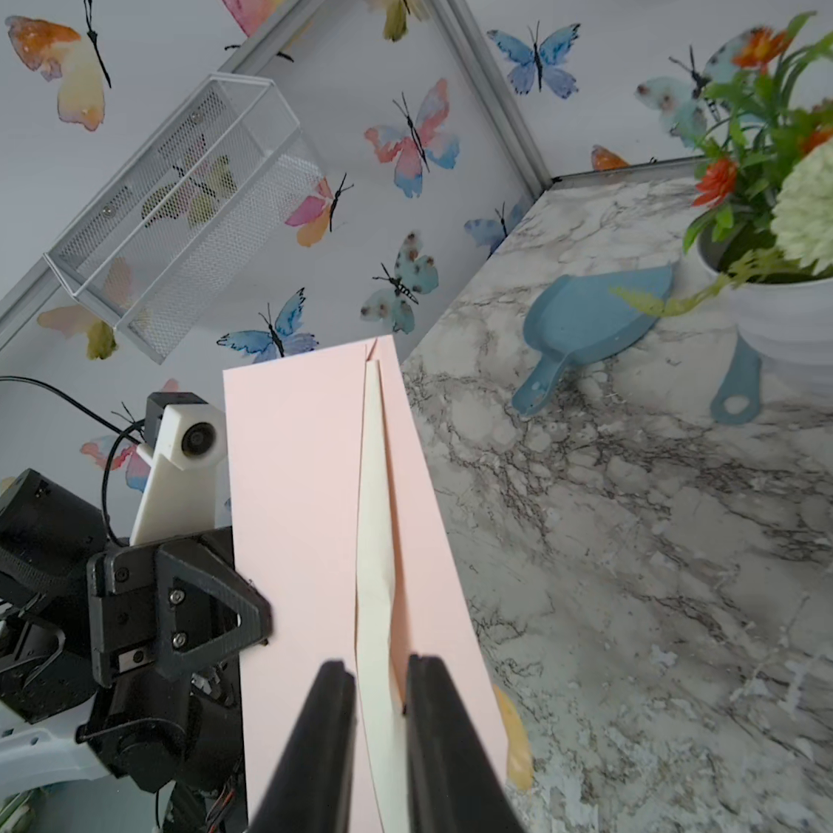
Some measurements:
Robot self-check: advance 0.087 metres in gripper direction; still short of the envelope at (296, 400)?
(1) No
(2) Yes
2
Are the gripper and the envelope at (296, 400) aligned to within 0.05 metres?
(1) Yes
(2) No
1
